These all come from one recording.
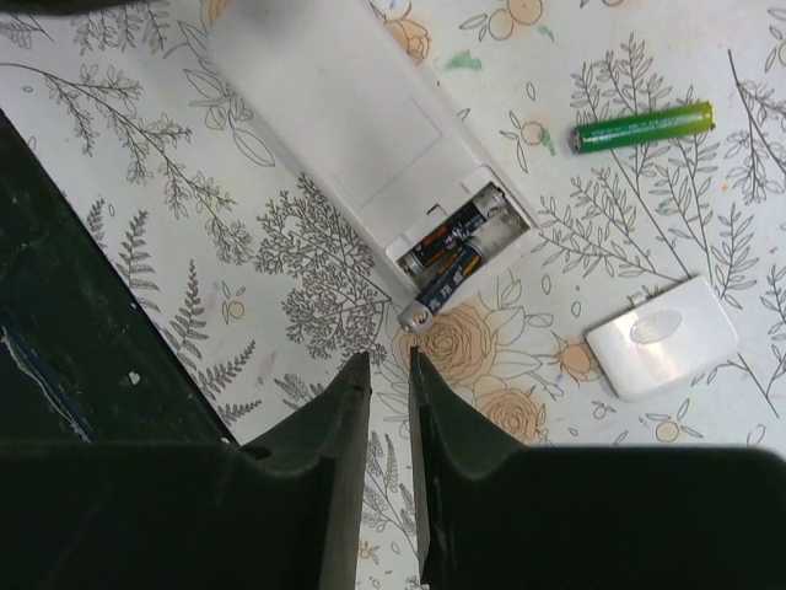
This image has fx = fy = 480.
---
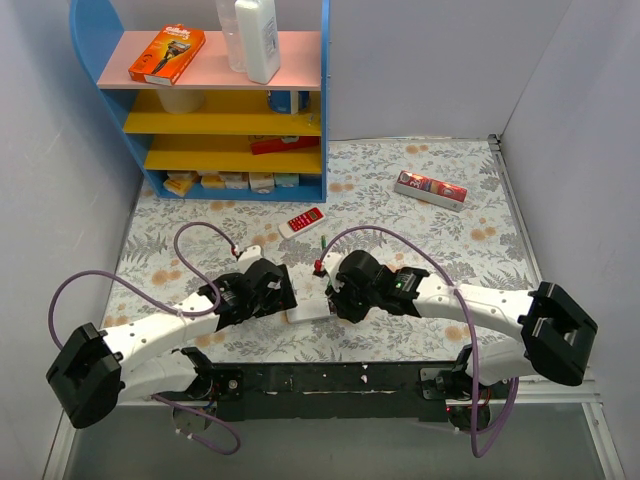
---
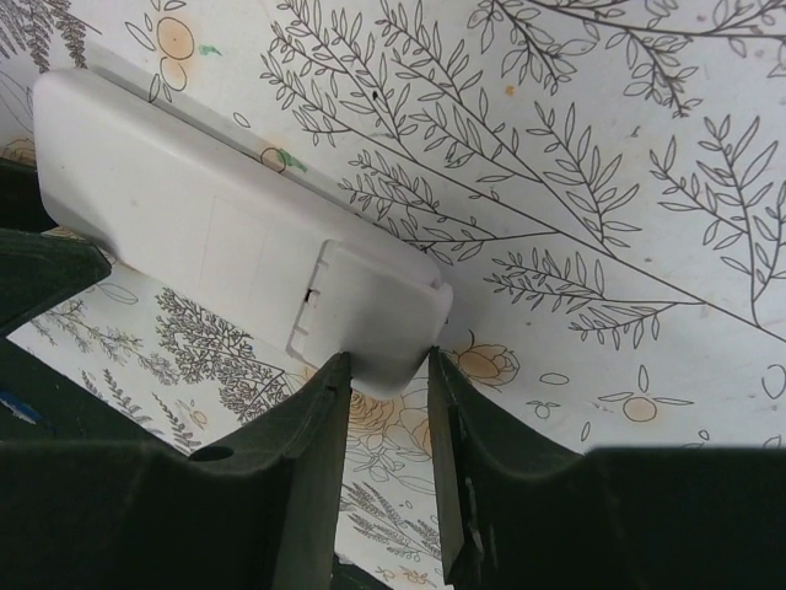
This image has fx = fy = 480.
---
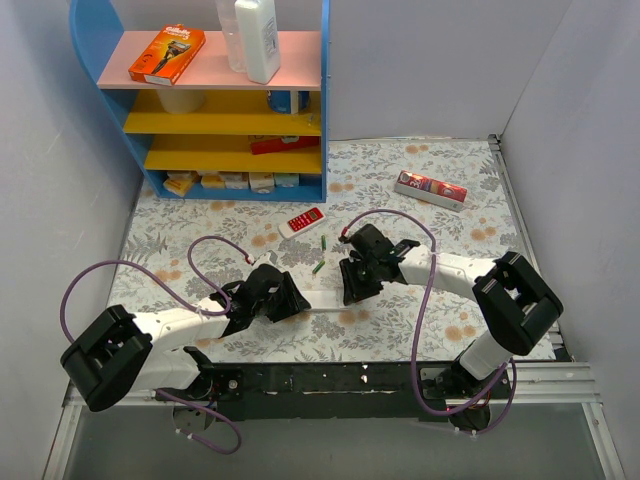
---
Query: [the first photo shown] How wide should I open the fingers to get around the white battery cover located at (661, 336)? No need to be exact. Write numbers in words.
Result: five centimetres
